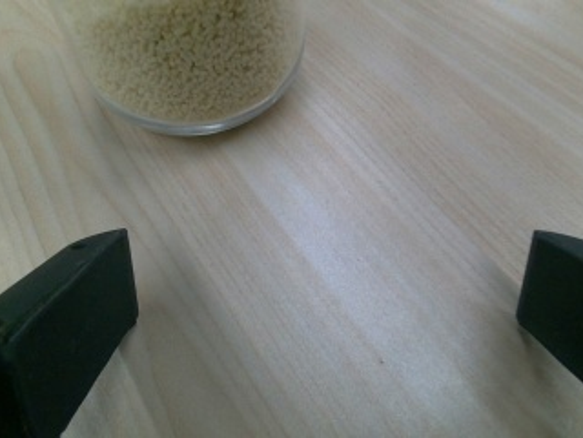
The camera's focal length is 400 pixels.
**Question:** Give the depth of the jar located at (192, 59) relative to the camera. In inches, please. Tell me briefly.
**Answer:** 3.5 inches.

**Question:** How distant is the jar located at (192, 59) from the spot at (356, 33)? In inches, please. Tell me briefly.
**Answer:** It's about 2.9 inches.

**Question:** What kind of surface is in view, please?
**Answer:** It is a light surface with a wood-grain pattern, probably a tabletop.

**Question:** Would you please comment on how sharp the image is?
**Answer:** Slightly soft and grainy.

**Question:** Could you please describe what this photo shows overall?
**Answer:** A clear, rounded container filled with small tan granules stands near the top left, partly cut off by the edge of the photo. Two dark gripper fingers reach in from the left and right sides, with nothing held between them. Everything is seen against a pale, wood-grained surface.

**Question:** distance camera the spot at (356, 33)
In inches, please. Tell me briefly.
**Answer:** About 5.5 inches.

